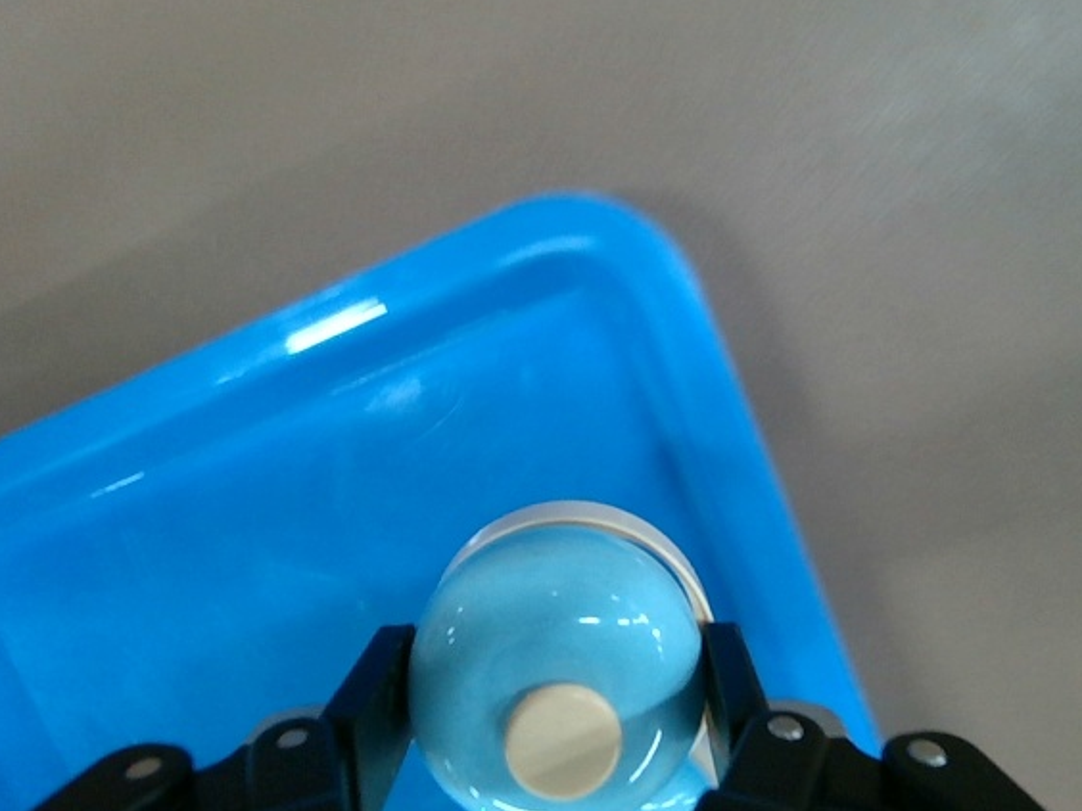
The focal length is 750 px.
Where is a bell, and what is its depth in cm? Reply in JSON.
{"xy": [551, 693], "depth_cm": 11.9}
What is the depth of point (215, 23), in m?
0.222
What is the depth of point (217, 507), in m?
0.238
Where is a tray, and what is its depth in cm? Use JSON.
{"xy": [745, 420], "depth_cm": 18.4}
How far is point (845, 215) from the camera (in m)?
0.205
